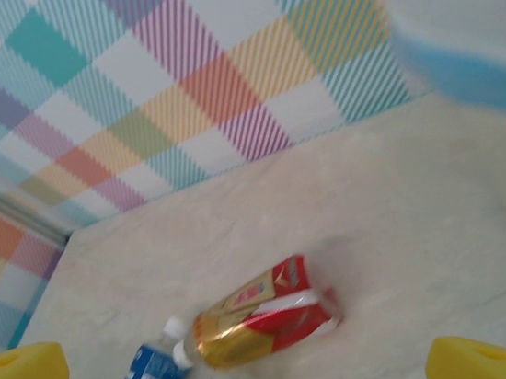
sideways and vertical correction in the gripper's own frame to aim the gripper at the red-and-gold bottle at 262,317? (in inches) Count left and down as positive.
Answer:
-0.7, 5.9
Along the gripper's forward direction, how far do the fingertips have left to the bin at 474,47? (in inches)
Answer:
3.6
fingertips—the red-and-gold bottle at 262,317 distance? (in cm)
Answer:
24.1
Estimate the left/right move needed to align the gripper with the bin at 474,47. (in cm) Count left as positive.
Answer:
-9.1
